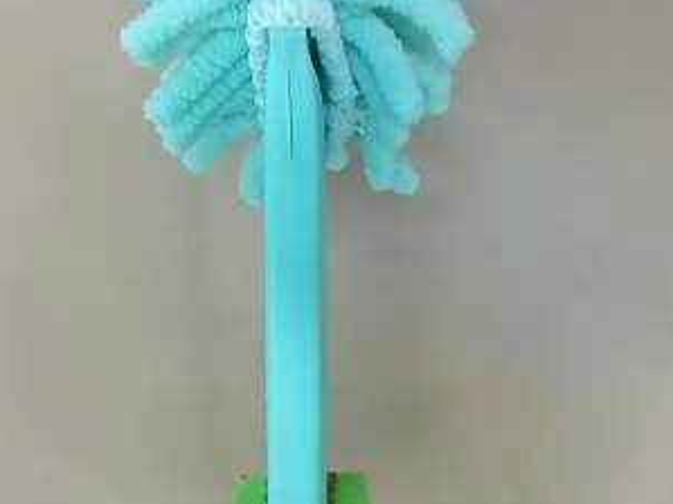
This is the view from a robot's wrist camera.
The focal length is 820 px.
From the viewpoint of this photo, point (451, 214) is 29.7 cm away.
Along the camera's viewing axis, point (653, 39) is 28.8 cm out.
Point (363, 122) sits 14.4 cm from the camera.
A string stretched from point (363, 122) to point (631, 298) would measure 18.9 cm.
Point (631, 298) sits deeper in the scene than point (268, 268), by 17.1 cm.
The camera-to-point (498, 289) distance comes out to 29.8 cm.
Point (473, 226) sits 29.7 cm from the camera.
